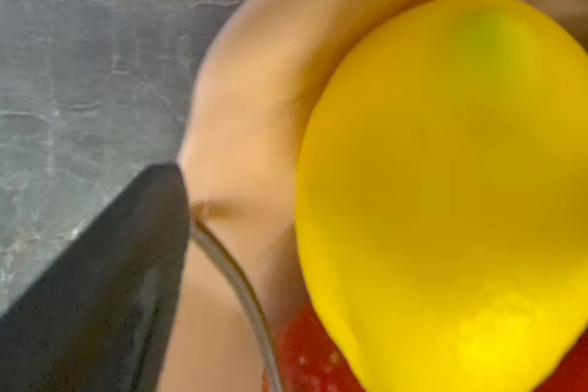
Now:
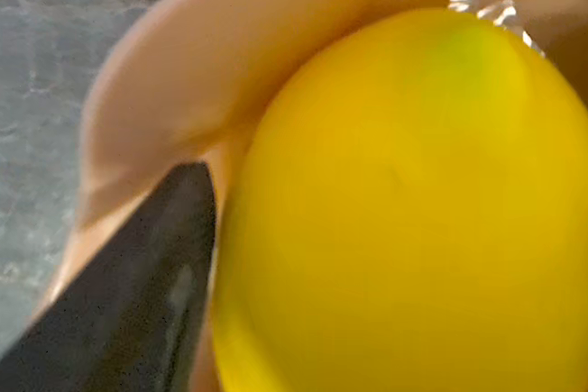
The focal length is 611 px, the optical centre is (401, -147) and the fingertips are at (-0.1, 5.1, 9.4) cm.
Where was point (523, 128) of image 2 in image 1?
[534, 90]
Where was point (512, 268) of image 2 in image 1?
[522, 202]
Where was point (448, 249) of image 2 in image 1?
[481, 185]
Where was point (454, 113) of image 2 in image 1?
[477, 80]
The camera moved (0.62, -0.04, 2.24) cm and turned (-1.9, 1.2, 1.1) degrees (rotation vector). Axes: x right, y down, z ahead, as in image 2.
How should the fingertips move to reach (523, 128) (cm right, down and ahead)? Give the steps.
Match in image 1: (534, 90)
Lens distortion: small
With the camera's turn undone = (534, 90) rotated by (1.9, -1.2, -1.1) degrees = (523, 64)
Shift in y = 64 − 128 = -64 px
Pixels from centre = 64 − (-147) = 211 px
Depth = (focal length × move down − pixels from centre × move ahead) / shift = (611 × (-0.04) − 211 × 2.24) / (-64) = (-24.44 − 472.64) / (-64) = -497.08 / (-64) = 7.8 cm
Right of the camera ≈ 1.6 cm
Down from the camera ≈ 3.3 cm
From the fingertips = (right, down, depth) − fingertips = (1.6, 3.3, 7.8) − (-0.1, 5.1, 9.4) = (1.7, -1.8, -1.6) cm
Between the fingers? no
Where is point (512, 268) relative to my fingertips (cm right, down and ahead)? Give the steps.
Match in image 1: (522, 202)
Lens distortion: small
With the camera's turn undone = (522, 202) rotated by (1.9, -1.2, -1.1) degrees = (513, 172)
Shift in y = 172 − 268 = -96 px
Pixels from centre = 172 − (-147) = 319 px
Depth = (focal length × move down − pixels from centre × move ahead) / shift = (611 × (-0.04) − 319 × 2.24) / (-96) = (-24.44 − 714.56) / (-96) = -739 / (-96) = 7.7 cm
Right of the camera ≈ 1.4 cm
Down from the camera ≈ 4.9 cm
From the fingertips = (right, down, depth) − fingertips = (1.4, 4.9, 7.7) − (-0.1, 5.1, 9.4) = (1.5, -0.2, -1.7) cm
Between the fingers? yes
